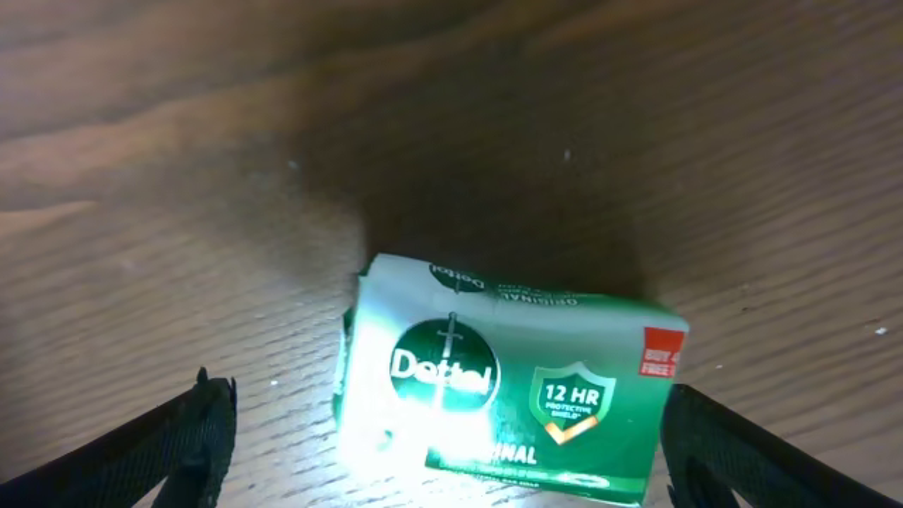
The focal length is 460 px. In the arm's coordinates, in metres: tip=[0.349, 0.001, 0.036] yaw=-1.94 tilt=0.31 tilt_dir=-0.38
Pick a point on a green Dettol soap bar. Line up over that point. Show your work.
Green Dettol soap bar: at (502, 378)
Going straight down, the gripper lands at: (446, 384)
Gap right in the image ≈ 0.014 m
Gap up in the image ≈ 0.002 m
Image right, in the arm's axes = (cos(yaw), sin(yaw)) = (cos(-1.94), sin(-1.94)) = (-0.361, -0.933)
Image up, in the arm's axes = (-sin(yaw), cos(yaw)) = (0.933, -0.361)
Move = gap right * image right + gap up * image up = 0.014 * (-0.361, -0.933) + 0.002 * (0.933, -0.361) = (-0.003, -0.014) m
New position = tip + move = (0.349, 0.001) + (-0.003, -0.014) = (0.346, -0.013) m
Length of the move = sqrt((-0.003)^2 + (-0.014)^2) = 0.014 m
Already lined up (within 0.02 m)? 0.014 < 0.02, so yes
